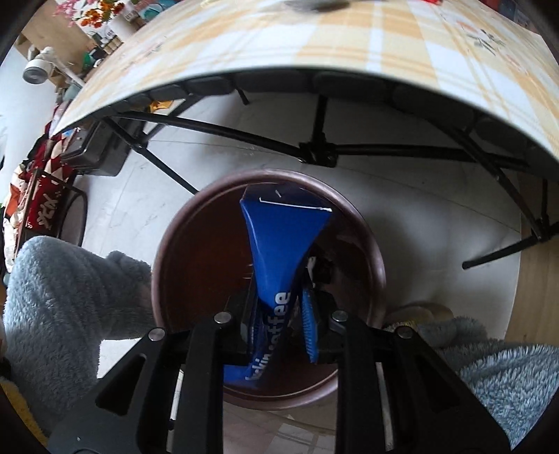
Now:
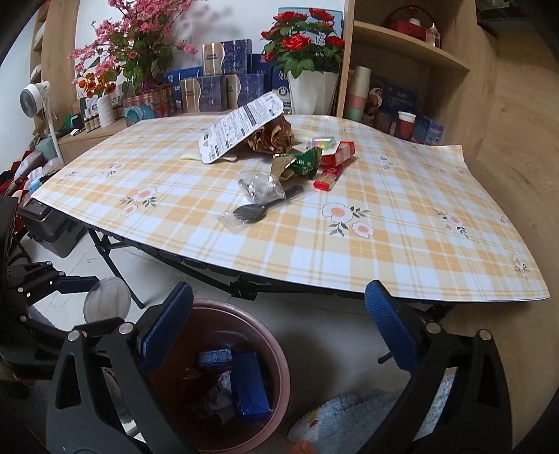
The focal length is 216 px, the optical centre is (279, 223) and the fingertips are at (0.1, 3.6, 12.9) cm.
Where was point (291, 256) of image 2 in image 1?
[429, 53]
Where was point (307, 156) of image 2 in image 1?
out of view
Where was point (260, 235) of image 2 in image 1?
[347, 21]
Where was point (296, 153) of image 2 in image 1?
out of view
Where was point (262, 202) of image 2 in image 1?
out of view
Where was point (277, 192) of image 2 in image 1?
out of view
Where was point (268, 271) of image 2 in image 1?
[388, 67]
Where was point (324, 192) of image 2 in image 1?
[432, 4]
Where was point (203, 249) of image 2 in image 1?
[225, 55]
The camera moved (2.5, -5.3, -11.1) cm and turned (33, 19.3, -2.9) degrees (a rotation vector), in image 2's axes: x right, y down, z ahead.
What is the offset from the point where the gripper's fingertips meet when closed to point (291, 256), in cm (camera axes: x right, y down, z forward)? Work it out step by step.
Same point in image 1: (429, 53)
Lens distortion: too large to triangulate
Depth: about 20.0 cm
Right of the camera = (x - centre x) * depth / focal length = (291 - 279) * 20.0 / 216 = 1.1 cm
Down from the camera = (y - centre y) * depth / focal length = (256 - 223) * 20.0 / 216 = 3.1 cm
From the fingertips = (right, down, depth) - fingertips = (1.1, 3.1, 20.0) - (0.1, 3.6, 12.9) = (1.0, -0.5, 7.1) cm
Would the fingertips close on that exact spot? no
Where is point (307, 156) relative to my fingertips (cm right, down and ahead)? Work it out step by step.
Same point in image 1: out of view, so can't triangulate
Depth: about 28.3 cm
Right of the camera: about 3.7 cm
Down from the camera: about -9.2 cm
From the fingertips = (right, down, depth) - fingertips = (3.7, -9.2, 28.3) - (0.1, 3.6, 12.9) = (3.6, -12.8, 15.4) cm
Would the fingertips close on that exact spot? no
